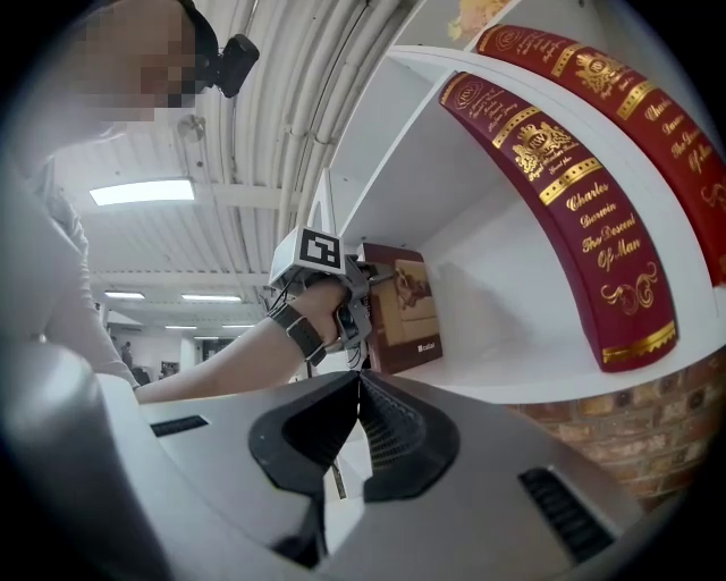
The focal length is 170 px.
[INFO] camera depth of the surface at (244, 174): 48.1 inches
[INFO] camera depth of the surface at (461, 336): 14.0 inches
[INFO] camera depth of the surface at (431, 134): 7.3 inches
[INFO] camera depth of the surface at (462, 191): 11.4 inches
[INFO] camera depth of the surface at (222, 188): 48.0 inches
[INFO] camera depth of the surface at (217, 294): 112.6 inches
